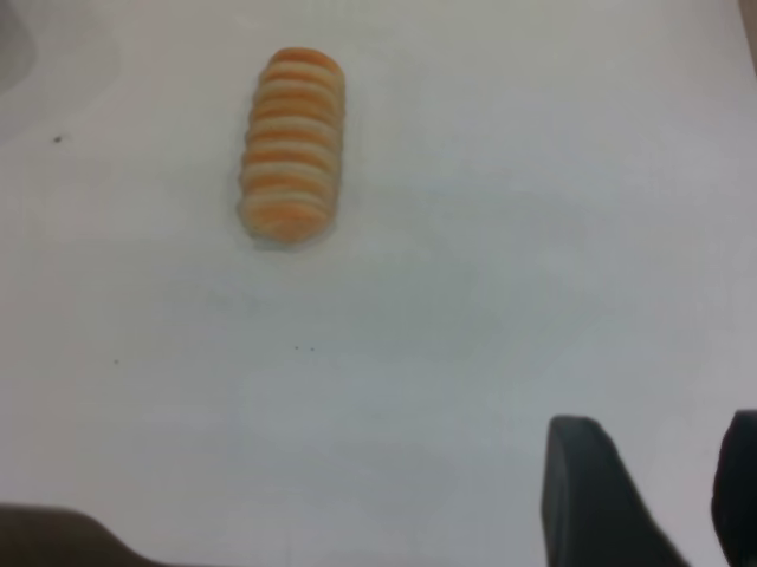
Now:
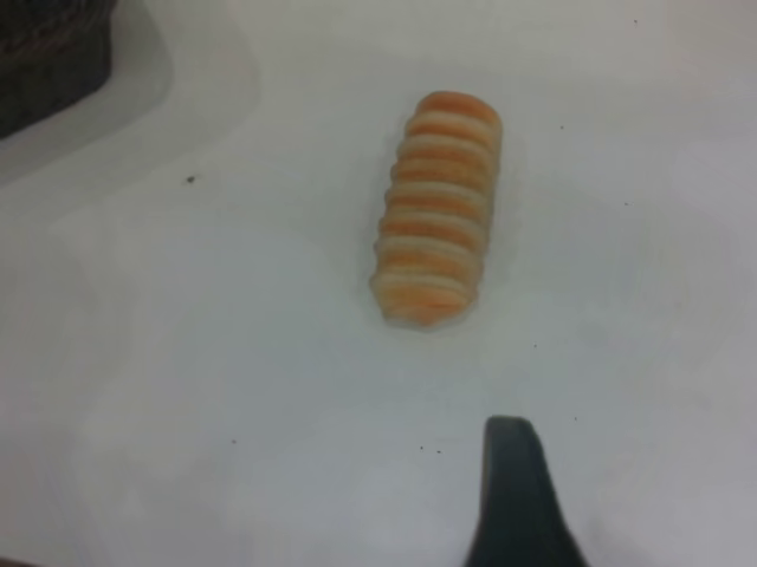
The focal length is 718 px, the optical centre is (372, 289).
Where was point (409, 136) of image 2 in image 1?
[263, 83]
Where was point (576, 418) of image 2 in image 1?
[429, 311]
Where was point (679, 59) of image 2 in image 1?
[486, 28]
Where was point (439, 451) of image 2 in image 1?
[312, 351]
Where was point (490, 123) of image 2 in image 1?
[333, 72]
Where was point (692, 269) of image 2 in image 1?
[512, 187]
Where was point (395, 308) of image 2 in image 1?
[262, 227]
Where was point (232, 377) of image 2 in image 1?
[110, 307]
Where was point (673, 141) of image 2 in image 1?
[487, 90]
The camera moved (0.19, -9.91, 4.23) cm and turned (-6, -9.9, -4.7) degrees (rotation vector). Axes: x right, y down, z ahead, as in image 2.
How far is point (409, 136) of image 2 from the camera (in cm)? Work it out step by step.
Same point in image 1: (263, 83)
Lens distortion: small
Corrected for the turn = (263, 83) rotated by (6, 9.9, 4.7) degrees = (407, -2)
Disparity in y = -2 - 136 = -138 px
Pixels from centre = -2 - 289 = -291 px
Depth = (focal length × move down - pixels from centre × move ahead) / disparity = (718 × (-9.91) - (-291) × 4.23) / (-138) = (-7115.38 - (-1230.93)) / (-138) = -5884.45 / (-138) = 42.6 cm
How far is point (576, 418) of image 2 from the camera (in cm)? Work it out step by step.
Same point in image 1: (429, 311)
Lens distortion: small
Corrected for the turn = (429, 311) rotated by (6, 9.9, 4.7) degrees = (558, 245)
Disparity in y = 245 - 418 = -173 px
Pixels from centre = 245 - 289 = -44 px
Depth = (focal length × move down - pixels from centre × move ahead) / disparity = (718 × (-9.91) - (-44) × 4.23) / (-173) = (-7115.38 - (-186.12)) / (-173) = -6929.26 / (-173) = 40.1 cm
